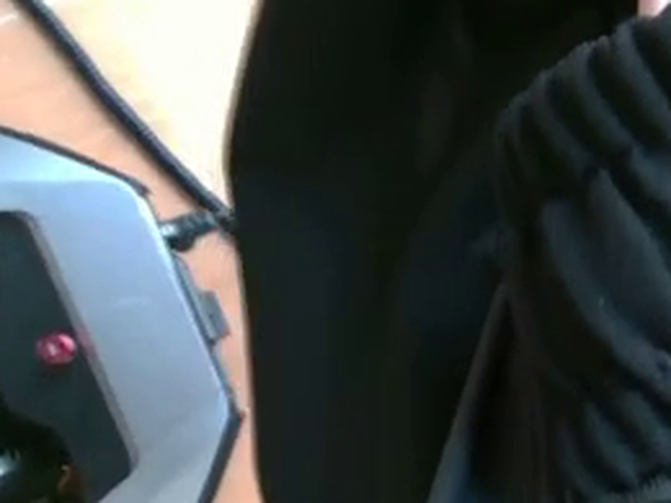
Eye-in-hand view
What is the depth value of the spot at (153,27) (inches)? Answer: Depth: 45.0 inches.
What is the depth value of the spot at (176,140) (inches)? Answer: Depth: 44.4 inches.
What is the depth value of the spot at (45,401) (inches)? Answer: Depth: 33.3 inches.
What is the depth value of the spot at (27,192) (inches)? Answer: Depth: 33.8 inches.
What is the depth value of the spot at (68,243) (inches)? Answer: Depth: 33.5 inches.
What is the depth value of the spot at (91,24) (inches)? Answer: Depth: 45.1 inches.
